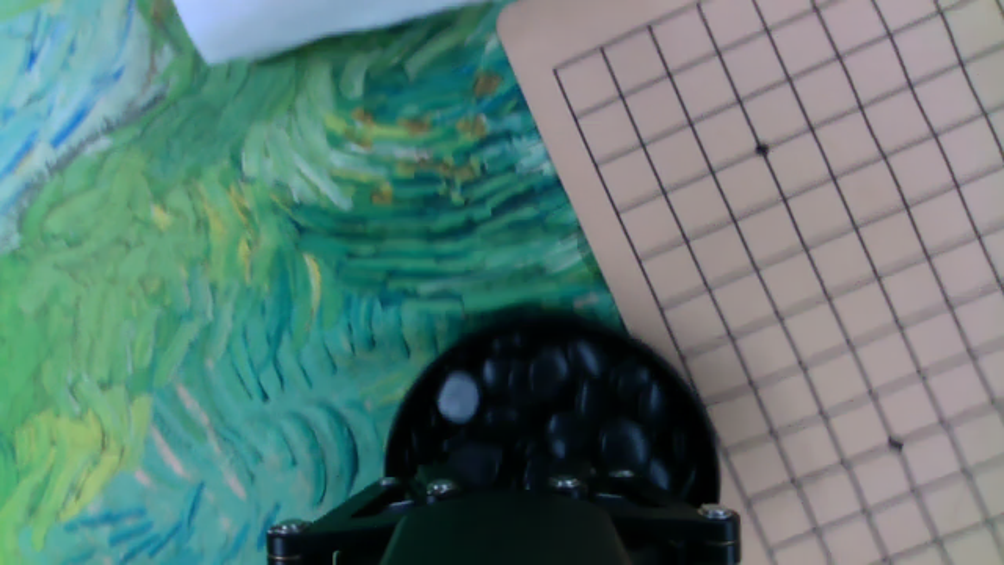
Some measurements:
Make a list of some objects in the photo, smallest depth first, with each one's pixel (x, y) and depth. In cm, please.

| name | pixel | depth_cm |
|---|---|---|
| black go stone | [654, 408] | 27.8 |
| black go stone | [623, 443] | 27.9 |
| black go stone | [631, 379] | 28.0 |
| black go stone | [659, 474] | 28.1 |
| black go stone | [592, 400] | 28.2 |
| black go stone | [587, 358] | 28.3 |
| black go stone | [567, 435] | 28.4 |
| black go stone | [549, 371] | 28.5 |
| black go stone | [496, 372] | 28.8 |
| black go stone | [499, 422] | 28.8 |
| black go stone | [458, 397] | 29.0 |
| black go stone | [477, 465] | 29.1 |
| black round bowl | [419, 435] | 29.4 |

